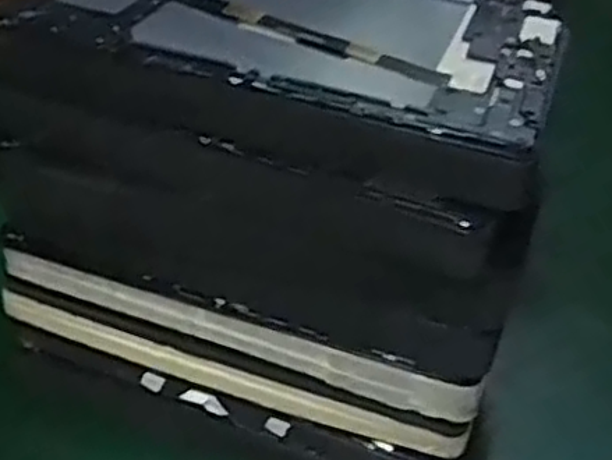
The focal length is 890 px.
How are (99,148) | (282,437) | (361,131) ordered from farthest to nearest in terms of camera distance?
(282,437) > (99,148) > (361,131)

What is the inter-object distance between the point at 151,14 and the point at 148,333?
0.15m

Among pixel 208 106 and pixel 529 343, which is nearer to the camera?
pixel 208 106

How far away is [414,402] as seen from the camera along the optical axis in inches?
15.76

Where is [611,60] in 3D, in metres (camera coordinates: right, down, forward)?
(0.464, -0.257, 1.337)

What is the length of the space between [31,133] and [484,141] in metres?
0.20

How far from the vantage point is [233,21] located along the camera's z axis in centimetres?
40.8

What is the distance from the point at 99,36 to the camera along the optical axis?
14.90 inches

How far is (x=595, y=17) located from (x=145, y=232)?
3.608 feet

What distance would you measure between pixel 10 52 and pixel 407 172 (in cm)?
17.6

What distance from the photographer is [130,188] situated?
39.8 cm

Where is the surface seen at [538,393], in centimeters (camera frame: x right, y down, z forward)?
(13.2, 9.3, 50.3)

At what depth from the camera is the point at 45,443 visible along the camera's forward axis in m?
0.50

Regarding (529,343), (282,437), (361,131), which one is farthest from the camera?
(529,343)

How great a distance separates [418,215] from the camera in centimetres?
34.8

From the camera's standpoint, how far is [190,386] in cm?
44.2

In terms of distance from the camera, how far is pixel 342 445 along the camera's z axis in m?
0.43

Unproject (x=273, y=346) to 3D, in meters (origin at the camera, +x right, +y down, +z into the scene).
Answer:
(-0.015, 0.054, 0.412)

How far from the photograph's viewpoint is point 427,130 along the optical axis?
0.34 meters

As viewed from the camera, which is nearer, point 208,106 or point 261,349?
point 208,106

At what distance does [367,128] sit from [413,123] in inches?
0.71

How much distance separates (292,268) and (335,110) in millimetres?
74

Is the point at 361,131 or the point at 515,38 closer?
the point at 361,131
